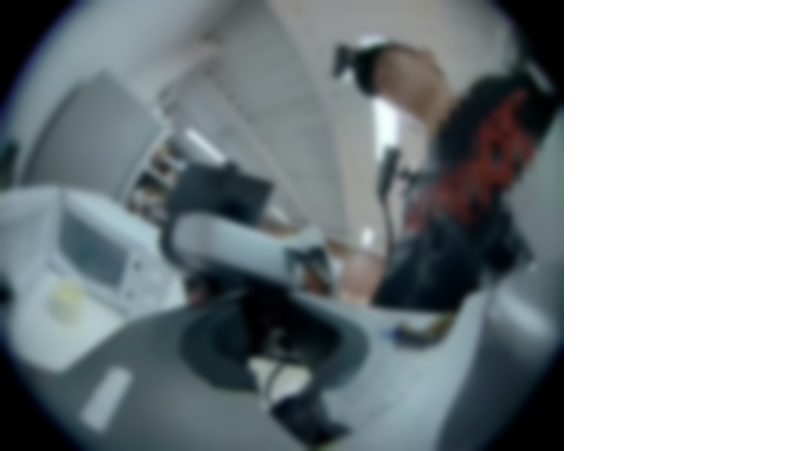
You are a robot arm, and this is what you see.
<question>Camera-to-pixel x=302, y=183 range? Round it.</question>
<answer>3.4 m</answer>
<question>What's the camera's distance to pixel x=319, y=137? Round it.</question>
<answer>1.9 m</answer>
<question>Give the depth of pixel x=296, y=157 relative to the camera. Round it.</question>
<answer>2.6 m</answer>
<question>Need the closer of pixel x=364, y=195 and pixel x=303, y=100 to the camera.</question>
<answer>pixel x=303, y=100</answer>
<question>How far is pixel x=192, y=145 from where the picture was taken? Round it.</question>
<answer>2.9 m</answer>
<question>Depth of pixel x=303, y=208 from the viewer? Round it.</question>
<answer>4.4 m</answer>
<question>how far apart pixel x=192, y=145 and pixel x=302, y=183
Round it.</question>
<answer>3.2 m</answer>
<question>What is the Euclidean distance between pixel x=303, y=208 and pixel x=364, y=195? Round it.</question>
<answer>2.1 m</answer>
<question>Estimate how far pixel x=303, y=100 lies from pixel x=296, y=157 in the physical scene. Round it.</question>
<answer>1.2 m</answer>
